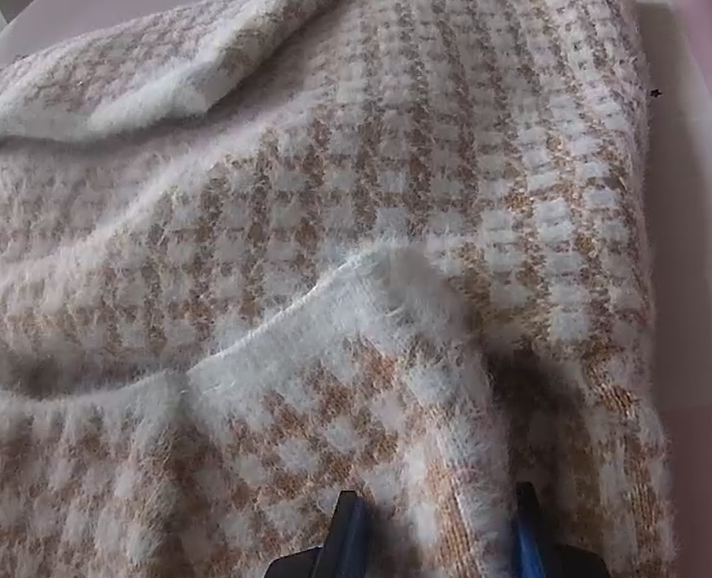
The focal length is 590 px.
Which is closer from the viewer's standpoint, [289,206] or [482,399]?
[482,399]

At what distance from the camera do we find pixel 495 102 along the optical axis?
6.97 inches

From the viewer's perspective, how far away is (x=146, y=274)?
148 mm

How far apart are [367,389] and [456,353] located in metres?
0.020

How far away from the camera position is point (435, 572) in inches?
3.90

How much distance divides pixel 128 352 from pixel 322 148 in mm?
74

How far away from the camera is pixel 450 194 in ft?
0.507

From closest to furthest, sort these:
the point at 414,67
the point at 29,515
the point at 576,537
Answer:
the point at 576,537 → the point at 29,515 → the point at 414,67

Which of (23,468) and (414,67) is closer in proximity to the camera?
(23,468)

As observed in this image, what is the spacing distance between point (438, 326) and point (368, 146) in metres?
0.066

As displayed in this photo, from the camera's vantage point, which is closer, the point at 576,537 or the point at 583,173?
the point at 576,537

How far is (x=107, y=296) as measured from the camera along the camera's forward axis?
5.79 inches

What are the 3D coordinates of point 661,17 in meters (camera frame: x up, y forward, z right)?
(0.120, 0.209, 0.124)

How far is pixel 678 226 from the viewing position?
0.492 feet

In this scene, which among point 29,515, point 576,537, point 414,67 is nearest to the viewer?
point 576,537

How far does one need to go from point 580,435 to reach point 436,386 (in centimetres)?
3.4

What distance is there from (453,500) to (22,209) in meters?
0.175

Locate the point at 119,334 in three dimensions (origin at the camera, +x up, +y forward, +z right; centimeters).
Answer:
(-1.0, 14.5, -6.1)

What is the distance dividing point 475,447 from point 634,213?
0.078 metres

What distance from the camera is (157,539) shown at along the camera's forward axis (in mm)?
120

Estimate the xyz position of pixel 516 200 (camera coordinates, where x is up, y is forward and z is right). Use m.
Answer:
(0.024, 0.151, 0.042)

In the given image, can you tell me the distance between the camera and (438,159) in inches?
6.30

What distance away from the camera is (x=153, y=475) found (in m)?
0.128
